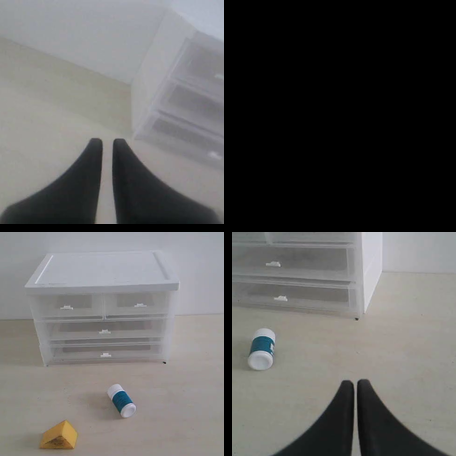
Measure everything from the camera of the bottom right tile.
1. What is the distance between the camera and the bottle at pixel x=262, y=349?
361 millimeters
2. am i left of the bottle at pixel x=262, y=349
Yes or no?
no
